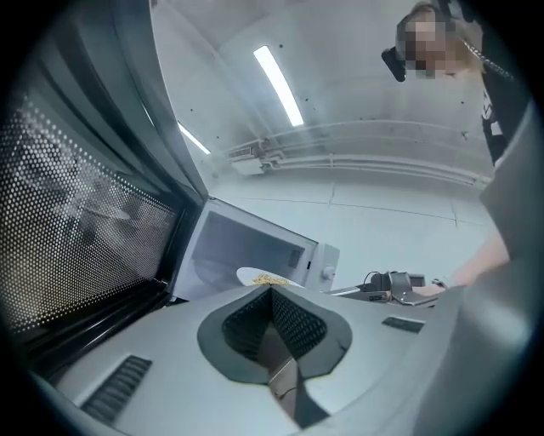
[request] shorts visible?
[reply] no
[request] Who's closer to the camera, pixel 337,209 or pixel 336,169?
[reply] pixel 337,209
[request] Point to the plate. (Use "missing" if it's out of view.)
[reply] 247,275
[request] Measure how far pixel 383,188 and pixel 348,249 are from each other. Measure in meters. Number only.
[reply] 1.42
